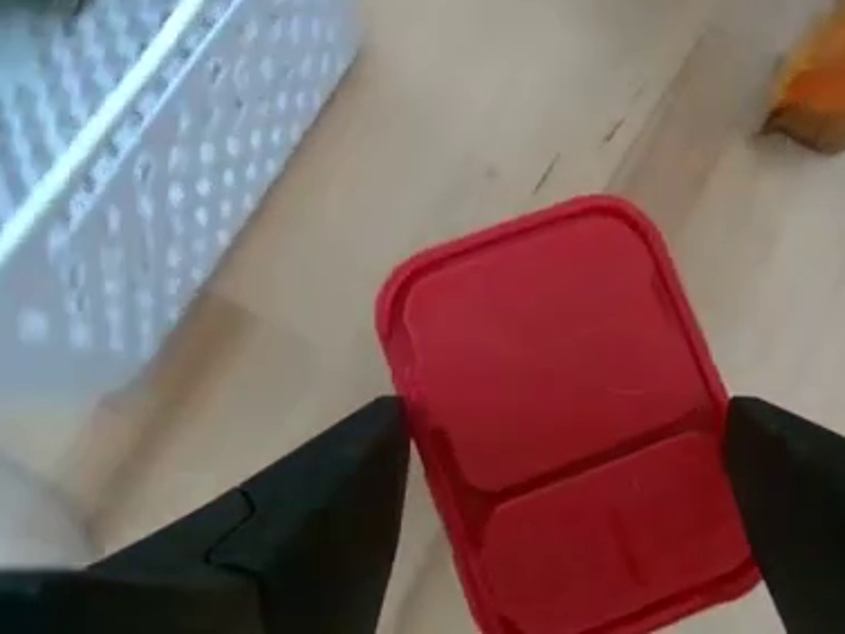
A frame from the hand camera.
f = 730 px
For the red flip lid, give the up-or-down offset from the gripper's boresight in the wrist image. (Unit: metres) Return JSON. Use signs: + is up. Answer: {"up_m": 0.002}
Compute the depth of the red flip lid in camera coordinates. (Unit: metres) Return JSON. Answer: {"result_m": 0.108}
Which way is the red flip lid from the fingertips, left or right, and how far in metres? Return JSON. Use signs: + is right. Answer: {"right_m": -0.001}
